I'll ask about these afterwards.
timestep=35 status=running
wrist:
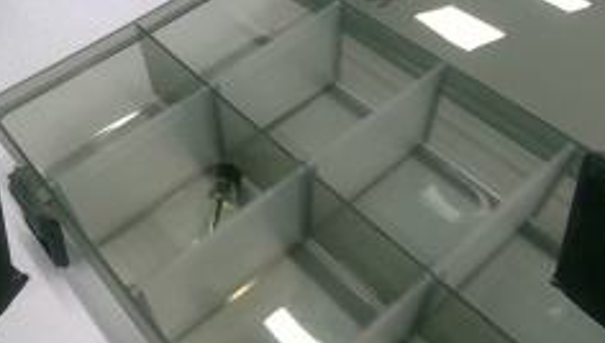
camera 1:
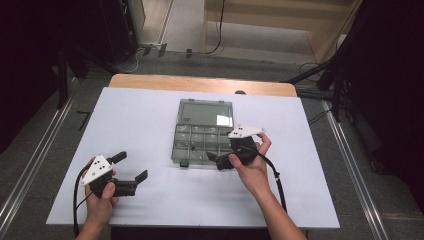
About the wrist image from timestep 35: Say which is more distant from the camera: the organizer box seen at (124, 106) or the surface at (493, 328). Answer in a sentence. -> The organizer box seen at (124, 106) is the farther one.
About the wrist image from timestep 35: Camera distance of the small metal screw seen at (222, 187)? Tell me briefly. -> 21.3 cm.
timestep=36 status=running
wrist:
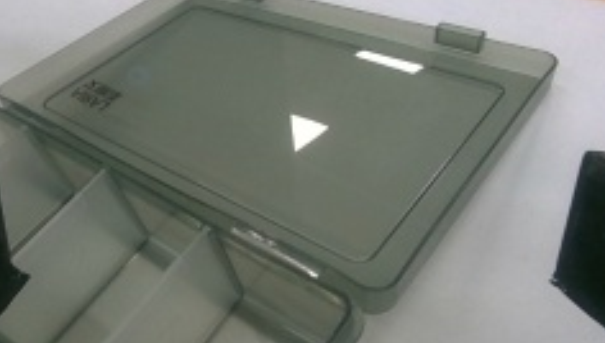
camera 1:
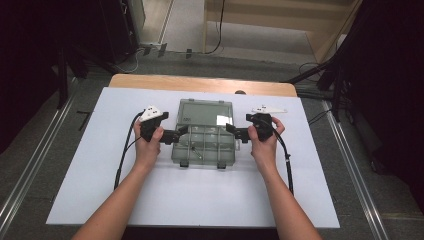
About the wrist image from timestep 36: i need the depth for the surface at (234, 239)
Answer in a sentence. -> It's about 15.7 cm away.
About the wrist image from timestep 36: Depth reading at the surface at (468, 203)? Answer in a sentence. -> It's roughly 20.2 cm from the lens.
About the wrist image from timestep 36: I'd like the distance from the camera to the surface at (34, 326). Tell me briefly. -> Roughly 17.6 cm.
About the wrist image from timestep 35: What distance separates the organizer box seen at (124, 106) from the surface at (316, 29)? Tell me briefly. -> About 8.6 cm, straight-line.
